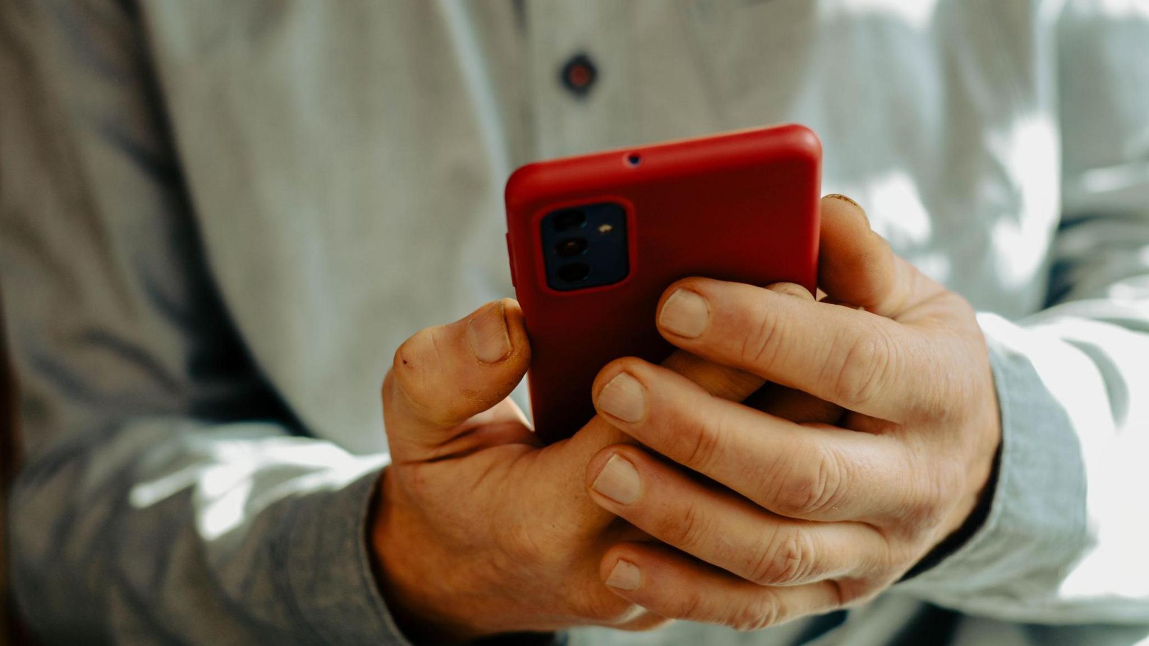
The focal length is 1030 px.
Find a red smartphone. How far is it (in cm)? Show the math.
Pixel: (648, 247)
Endpoints: (527, 323), (818, 141)
Span in the image = sqrt((818 - 527)^2 + (323 - 141)^2) = 343 px
Actual span ≈ 8.2 cm
Distance = focal length * actual span / span in the image = 1030 * 8.2 / 343 = 24.6 cm
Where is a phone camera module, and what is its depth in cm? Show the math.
Pixel: (585, 246)
Endpoints: (547, 275), (625, 215)
Span in the image = sqrt((625 - 547)^2 + (275 - 215)^2) = 98 px
Actual span ≈ 2.3 cm
Distance = focal length * actual span / span in the image = 1030 * 2.3 / 98 = 24.2 cm
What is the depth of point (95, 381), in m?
0.41
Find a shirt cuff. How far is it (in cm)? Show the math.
Pixel: (1019, 489)
Endpoints: (996, 615), (1044, 339)
Span in the image = sqrt((1044 - 996)^2 + (615 - 339)^2) = 280 px
Actual span ≈ 8.5 cm
Distance = focal length * actual span / span in the image = 1030 * 8.5 / 280 = 31.3 cm
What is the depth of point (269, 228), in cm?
38.7
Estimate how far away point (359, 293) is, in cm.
39.4
